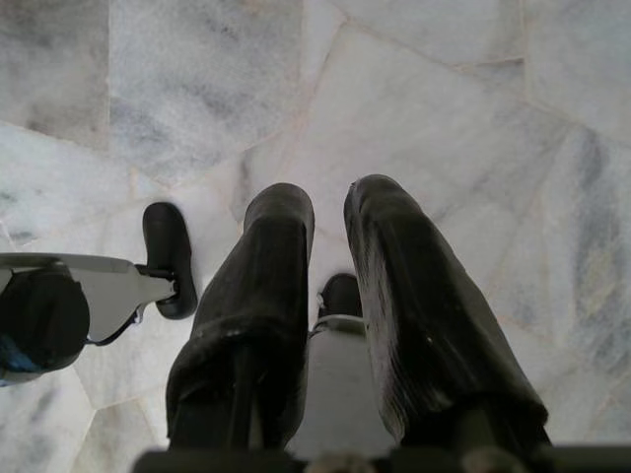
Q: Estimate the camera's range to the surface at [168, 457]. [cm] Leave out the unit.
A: 7.1
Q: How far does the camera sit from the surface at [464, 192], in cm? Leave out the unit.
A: 63.3
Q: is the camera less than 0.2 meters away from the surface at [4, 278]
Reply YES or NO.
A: NO
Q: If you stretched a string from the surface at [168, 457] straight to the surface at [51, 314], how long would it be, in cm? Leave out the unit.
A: 31.8
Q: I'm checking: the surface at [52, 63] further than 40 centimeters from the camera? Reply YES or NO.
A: YES
